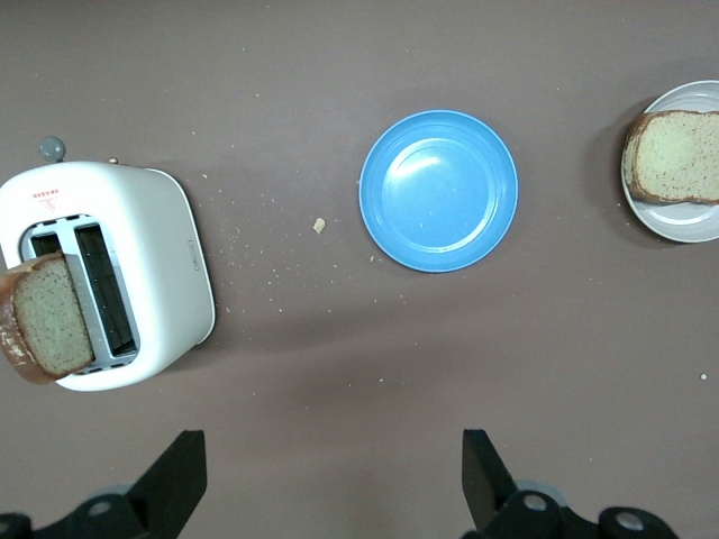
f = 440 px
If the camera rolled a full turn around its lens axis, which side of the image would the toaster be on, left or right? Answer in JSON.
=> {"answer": "left"}
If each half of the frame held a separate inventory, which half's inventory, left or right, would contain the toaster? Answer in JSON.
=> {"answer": "left"}
